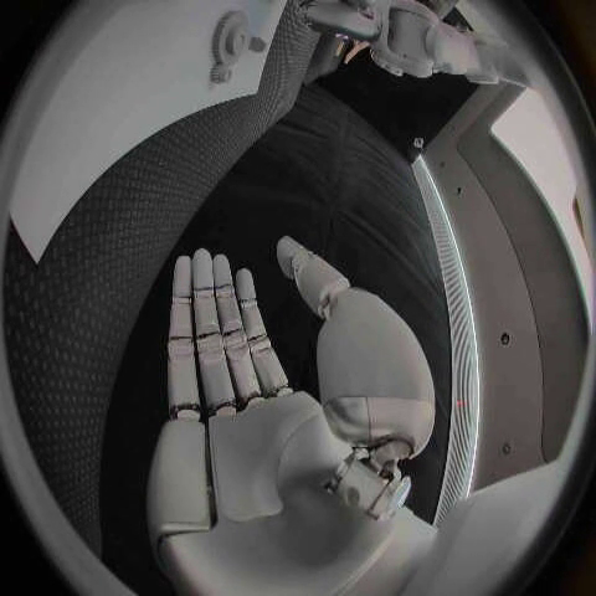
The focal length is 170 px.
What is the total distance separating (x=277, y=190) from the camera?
902 mm

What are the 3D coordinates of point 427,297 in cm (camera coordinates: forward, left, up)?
(123.3, -121.5, 0.4)

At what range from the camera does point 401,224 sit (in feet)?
4.542

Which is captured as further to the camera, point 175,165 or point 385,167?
point 385,167

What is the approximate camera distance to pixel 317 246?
2.916 ft

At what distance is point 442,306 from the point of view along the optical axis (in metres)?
1.339

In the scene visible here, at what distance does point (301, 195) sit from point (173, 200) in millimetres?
896

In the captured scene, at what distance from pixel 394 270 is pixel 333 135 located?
1253mm

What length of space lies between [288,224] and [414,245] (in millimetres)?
1332

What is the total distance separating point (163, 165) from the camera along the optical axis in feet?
0.445

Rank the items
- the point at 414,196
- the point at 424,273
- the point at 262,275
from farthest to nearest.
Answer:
the point at 414,196 → the point at 424,273 → the point at 262,275

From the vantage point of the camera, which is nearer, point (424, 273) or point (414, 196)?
point (424, 273)

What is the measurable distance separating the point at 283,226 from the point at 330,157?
862mm

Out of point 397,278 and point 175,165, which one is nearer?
point 175,165

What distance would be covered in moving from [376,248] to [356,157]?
951mm

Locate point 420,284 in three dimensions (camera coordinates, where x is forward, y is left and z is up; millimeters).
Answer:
(1228, -1115, 91)

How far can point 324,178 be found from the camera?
1.101m

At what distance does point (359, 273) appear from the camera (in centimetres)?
95.4

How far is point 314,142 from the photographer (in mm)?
1219

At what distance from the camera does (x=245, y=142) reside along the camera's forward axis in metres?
0.317

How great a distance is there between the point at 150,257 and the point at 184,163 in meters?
0.112

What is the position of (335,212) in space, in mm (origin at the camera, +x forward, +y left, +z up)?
(1030, -278, 448)

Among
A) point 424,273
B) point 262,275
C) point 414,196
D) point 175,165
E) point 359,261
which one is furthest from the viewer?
point 414,196
